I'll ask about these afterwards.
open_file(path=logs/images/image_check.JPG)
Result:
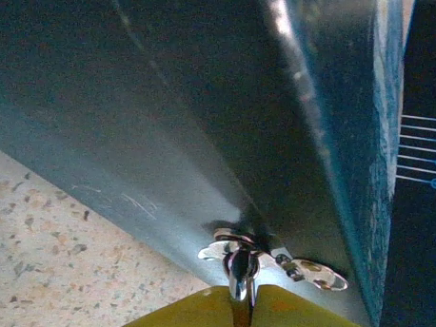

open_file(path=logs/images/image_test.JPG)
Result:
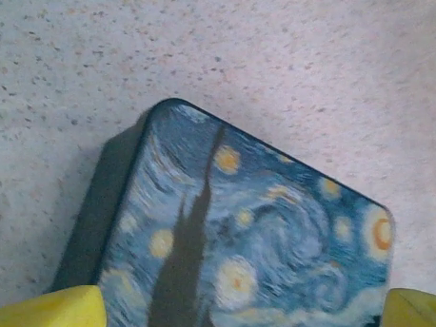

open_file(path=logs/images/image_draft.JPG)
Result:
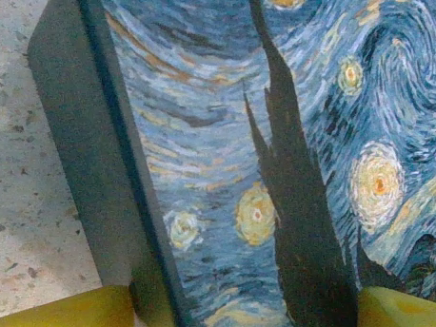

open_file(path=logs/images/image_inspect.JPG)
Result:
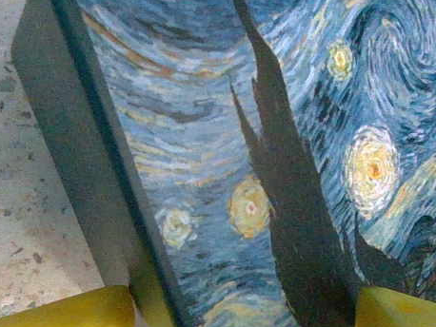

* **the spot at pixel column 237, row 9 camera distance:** 6.8 cm
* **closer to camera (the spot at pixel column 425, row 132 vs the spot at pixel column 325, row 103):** the spot at pixel column 325, row 103
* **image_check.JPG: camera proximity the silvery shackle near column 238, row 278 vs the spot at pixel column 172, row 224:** the silvery shackle near column 238, row 278
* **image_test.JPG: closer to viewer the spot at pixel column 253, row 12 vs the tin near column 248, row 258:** the tin near column 248, row 258
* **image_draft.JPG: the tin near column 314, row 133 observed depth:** 8.1 cm
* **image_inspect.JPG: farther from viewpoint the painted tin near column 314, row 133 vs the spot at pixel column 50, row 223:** the spot at pixel column 50, row 223
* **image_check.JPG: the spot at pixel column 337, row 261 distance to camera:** 8.7 cm
